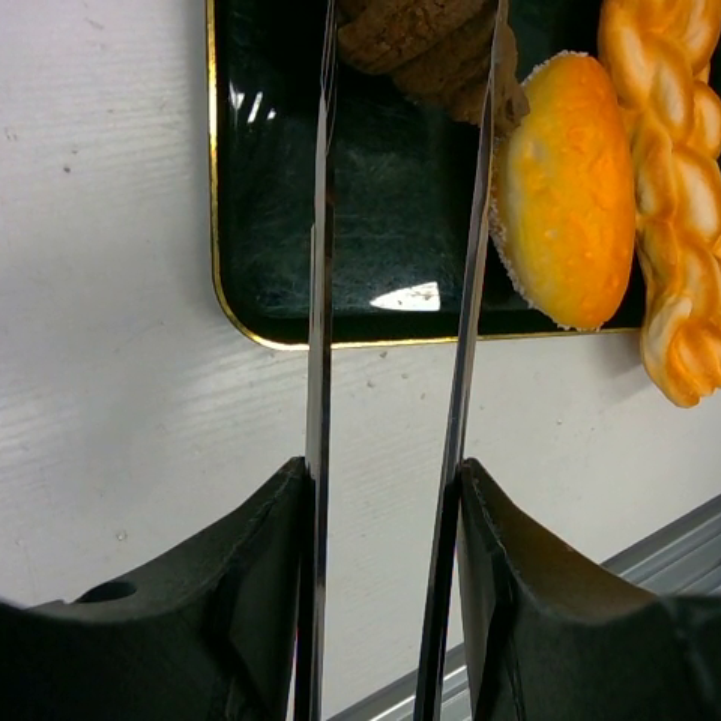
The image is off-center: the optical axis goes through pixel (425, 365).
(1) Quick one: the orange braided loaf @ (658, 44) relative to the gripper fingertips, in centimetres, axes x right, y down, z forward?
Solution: (11.9, -17.6, 12.6)
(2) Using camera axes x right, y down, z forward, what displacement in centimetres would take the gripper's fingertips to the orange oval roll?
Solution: (6.5, -9.2, 9.5)
